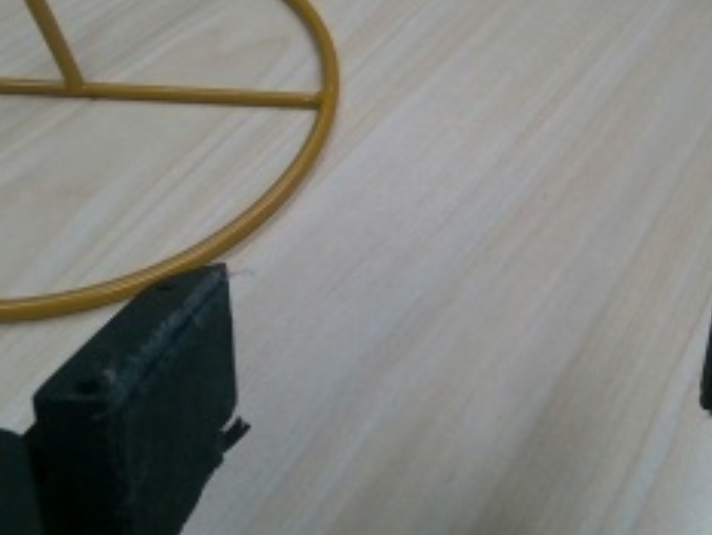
Can you estimate how far the spot at (545, 444) is from the spot at (19, 325), in centimetres? A rough figure will do. Return JSON.
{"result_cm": 13}

Check whether the spot at (545, 444) lies at a greater depth than the spot at (19, 325). Return JSON.
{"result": false}

How far do you reckon the spot at (695, 509) is from the spot at (392, 509), in centimetres? A rough figure will do. Return JSON.
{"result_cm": 7}

depth from camera for the spot at (695, 509)
Use centimetres. A rough figure will do. Return JSON.
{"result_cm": 14}

is the spot at (432, 218) nearer to camera compared to the spot at (392, 509)
Return JSON.
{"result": false}

